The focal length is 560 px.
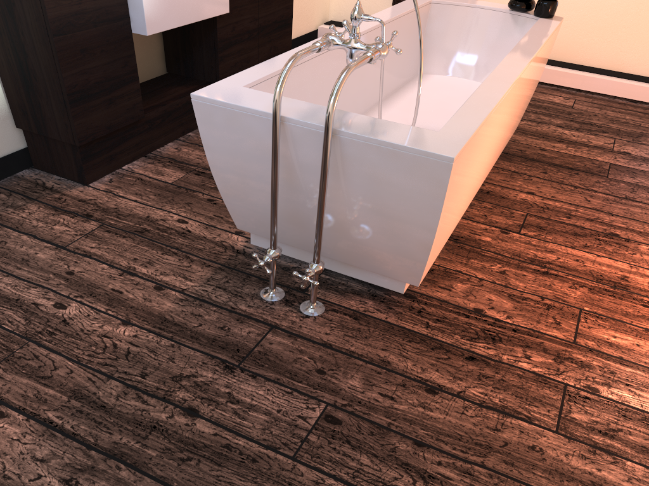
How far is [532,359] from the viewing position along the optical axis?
1805 mm

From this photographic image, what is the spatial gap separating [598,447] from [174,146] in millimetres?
2336

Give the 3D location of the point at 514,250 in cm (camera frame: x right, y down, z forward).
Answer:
(78, -6, 231)

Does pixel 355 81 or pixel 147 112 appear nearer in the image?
pixel 355 81

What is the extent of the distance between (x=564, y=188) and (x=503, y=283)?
38.4 inches

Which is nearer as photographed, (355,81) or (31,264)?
(31,264)

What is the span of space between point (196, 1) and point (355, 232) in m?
1.55

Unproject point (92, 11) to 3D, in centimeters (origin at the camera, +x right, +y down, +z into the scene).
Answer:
(-91, -100, 221)

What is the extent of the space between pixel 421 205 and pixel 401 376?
53 cm

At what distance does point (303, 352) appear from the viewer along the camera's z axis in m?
1.76

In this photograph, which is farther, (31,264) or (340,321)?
(31,264)

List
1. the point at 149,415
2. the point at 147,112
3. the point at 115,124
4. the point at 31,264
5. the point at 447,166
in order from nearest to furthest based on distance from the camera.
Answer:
the point at 447,166 < the point at 149,415 < the point at 31,264 < the point at 115,124 < the point at 147,112

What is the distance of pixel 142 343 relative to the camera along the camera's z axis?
174cm

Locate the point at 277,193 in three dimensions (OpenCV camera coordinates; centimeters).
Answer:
(-14, -22, 169)

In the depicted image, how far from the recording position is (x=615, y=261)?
2.30m

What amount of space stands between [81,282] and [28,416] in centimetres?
57

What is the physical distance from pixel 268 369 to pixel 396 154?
0.74 metres

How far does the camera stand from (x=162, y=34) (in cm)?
311

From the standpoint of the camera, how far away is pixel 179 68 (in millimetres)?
3188

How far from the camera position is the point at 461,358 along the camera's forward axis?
1785mm

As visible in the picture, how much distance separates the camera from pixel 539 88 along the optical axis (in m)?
4.14

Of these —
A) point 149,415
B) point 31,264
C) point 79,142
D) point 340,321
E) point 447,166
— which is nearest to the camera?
point 447,166

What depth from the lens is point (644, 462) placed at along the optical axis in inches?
59.9
